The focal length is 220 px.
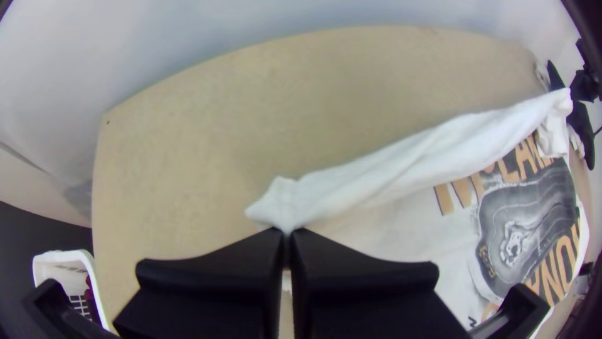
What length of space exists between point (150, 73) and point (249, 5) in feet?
0.608

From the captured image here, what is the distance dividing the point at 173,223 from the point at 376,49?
13.02 inches

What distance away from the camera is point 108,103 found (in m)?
0.279

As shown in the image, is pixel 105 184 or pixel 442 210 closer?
pixel 442 210

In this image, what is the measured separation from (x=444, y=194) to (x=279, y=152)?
0.175m

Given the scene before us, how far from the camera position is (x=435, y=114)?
0.667ft

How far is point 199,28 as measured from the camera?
9.41 inches

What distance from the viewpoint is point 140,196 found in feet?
0.705

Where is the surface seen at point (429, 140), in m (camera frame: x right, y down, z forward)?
(0.101, -0.024, 0.127)

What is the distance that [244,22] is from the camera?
25.4 centimetres

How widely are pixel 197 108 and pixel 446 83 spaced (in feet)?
1.085

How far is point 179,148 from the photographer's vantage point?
22.7 centimetres

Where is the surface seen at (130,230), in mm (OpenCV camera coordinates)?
(-184, 68, 203)

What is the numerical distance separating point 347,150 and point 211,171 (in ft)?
0.450

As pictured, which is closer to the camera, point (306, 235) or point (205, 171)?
point (306, 235)

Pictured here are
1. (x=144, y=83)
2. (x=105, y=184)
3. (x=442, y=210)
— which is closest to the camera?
(x=442, y=210)

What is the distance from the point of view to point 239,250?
2.54 inches

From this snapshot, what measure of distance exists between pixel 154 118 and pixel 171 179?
10.2cm

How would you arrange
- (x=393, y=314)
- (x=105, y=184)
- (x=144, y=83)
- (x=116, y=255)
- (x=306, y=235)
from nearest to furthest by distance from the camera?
(x=393, y=314)
(x=306, y=235)
(x=116, y=255)
(x=105, y=184)
(x=144, y=83)

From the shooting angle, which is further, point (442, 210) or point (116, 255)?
point (116, 255)

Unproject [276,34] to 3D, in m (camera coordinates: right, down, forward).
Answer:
(-0.014, -0.217, 0.286)

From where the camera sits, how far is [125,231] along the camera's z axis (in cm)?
20.3

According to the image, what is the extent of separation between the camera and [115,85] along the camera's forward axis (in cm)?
25.7
